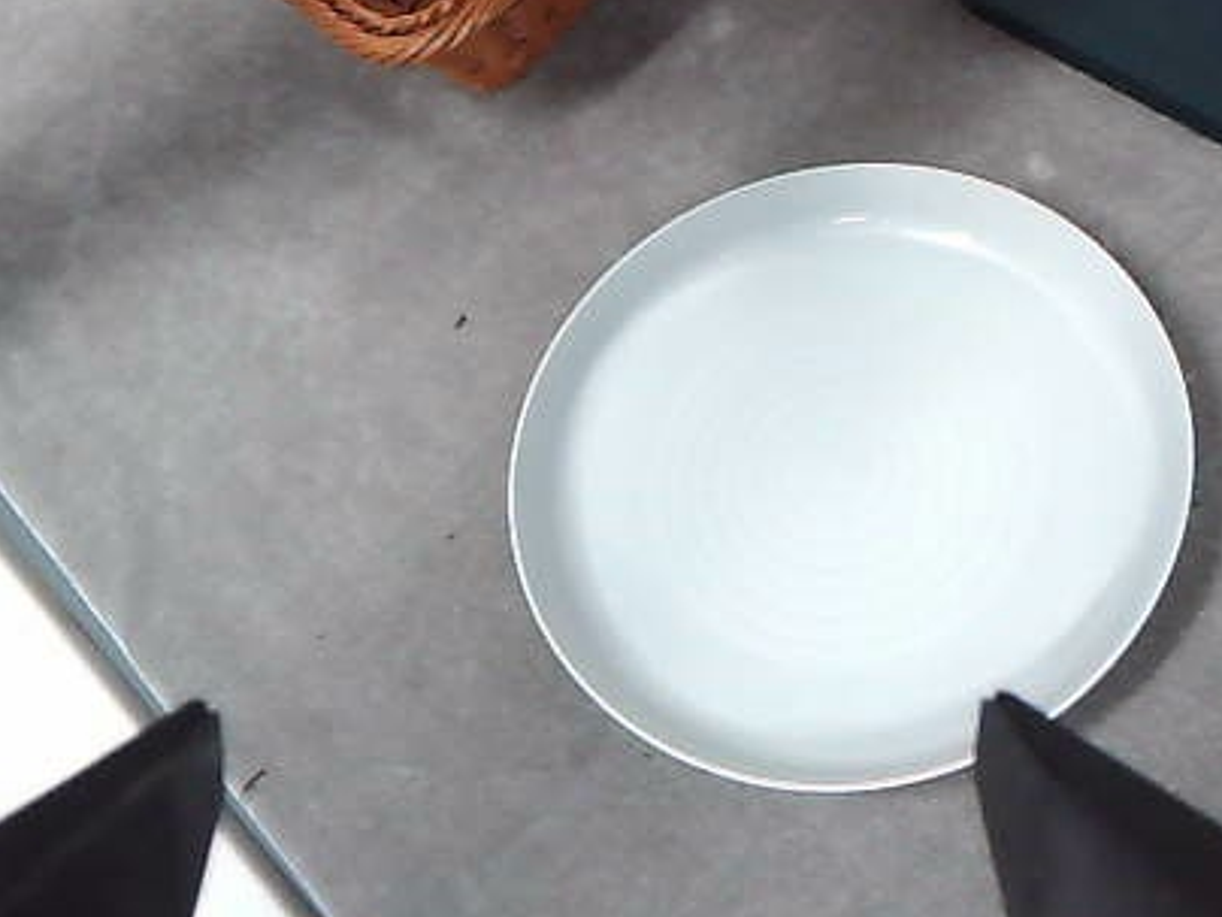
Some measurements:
Would a ruler show the plate as wider than 10 centimetres?

Yep

From the camera, how far is the plate? Tell me briefly.

Roughly 38.4 centimetres.

